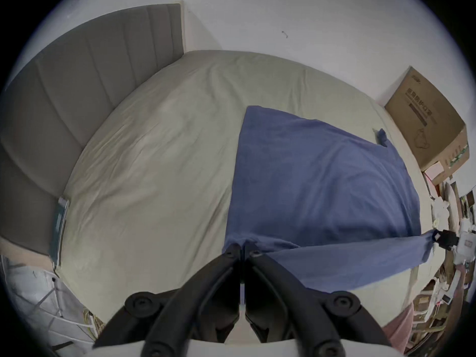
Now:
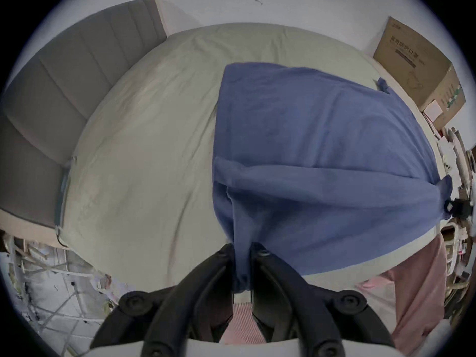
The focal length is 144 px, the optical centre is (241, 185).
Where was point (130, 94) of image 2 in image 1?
[125, 142]
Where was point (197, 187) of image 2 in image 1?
hidden
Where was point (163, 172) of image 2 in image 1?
[160, 278]
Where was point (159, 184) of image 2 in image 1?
[157, 288]
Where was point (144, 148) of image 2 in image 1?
[139, 244]
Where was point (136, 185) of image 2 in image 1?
[135, 279]
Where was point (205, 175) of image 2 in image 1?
hidden
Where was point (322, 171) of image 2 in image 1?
hidden
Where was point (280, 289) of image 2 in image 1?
on the gripper
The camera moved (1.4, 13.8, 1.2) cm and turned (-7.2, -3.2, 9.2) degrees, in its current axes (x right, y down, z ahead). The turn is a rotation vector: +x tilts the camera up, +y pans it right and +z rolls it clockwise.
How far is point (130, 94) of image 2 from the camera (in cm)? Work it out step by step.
Match in image 1: (125, 142)
Lens distortion: too large to triangulate
Depth by eye ≈ 23.4 cm
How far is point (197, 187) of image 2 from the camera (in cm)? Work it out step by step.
Match in image 1: hidden, so can't triangulate
Depth by eye ≈ 15.0 cm
